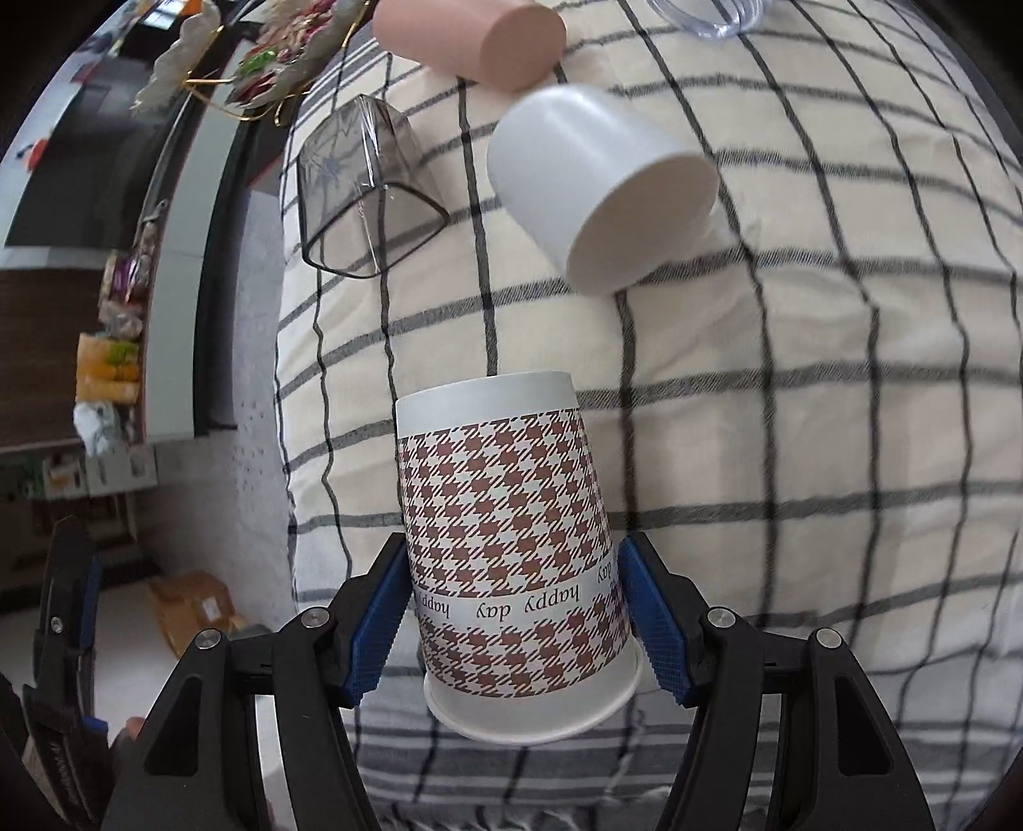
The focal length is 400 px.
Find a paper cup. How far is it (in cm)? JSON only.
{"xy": [531, 656], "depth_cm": 7.8}
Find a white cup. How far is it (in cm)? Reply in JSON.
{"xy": [612, 194], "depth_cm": 8.8}
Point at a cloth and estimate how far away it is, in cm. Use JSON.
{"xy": [800, 402], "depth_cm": 12.3}
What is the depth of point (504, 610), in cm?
7.9
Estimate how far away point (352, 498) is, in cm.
22.2
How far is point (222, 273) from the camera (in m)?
1.099
